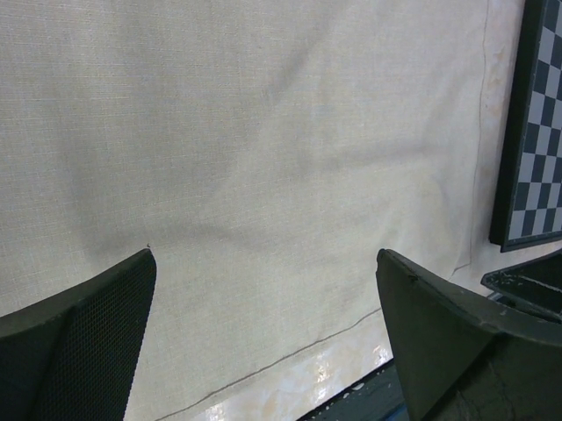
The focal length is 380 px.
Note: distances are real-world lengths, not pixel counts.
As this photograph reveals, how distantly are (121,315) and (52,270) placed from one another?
10.6cm

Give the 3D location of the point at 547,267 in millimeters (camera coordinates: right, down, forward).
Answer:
(260, 56, 378)

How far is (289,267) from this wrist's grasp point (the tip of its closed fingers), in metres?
0.14

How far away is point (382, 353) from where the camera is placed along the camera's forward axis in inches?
15.21

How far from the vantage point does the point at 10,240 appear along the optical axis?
0.18 m

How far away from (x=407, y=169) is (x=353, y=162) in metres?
0.08

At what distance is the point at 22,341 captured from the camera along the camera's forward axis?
67 millimetres

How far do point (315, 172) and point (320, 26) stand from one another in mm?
105

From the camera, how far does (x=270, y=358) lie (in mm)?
295

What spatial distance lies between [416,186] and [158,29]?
27.3cm

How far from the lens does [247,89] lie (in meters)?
0.24

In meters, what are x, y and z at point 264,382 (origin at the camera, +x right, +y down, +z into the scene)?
(-0.013, 0.135, 0.294)

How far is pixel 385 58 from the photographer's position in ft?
1.04

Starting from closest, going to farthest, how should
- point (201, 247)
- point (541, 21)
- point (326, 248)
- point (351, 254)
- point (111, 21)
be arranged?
point (111, 21) < point (201, 247) < point (326, 248) < point (351, 254) < point (541, 21)

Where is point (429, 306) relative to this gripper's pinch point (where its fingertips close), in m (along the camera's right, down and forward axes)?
(0.045, 0.006, -0.048)

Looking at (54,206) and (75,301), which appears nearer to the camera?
(75,301)

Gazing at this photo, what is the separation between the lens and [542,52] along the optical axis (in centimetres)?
44.8

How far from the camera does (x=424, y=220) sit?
393mm

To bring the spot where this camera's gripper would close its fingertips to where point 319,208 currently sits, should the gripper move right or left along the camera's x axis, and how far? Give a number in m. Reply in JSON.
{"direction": "right", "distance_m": 0.036}

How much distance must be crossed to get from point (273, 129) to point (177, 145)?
0.231 feet

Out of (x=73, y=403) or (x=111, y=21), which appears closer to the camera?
(x=73, y=403)

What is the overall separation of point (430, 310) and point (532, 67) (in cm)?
46.2

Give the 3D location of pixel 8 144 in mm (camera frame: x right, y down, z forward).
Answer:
(-128, -31, 171)

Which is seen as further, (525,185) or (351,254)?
(525,185)

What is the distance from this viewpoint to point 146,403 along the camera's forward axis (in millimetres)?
236

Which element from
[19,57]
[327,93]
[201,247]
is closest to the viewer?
[19,57]

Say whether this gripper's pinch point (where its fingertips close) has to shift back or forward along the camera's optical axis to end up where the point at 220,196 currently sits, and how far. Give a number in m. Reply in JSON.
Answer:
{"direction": "forward", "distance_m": 0.095}
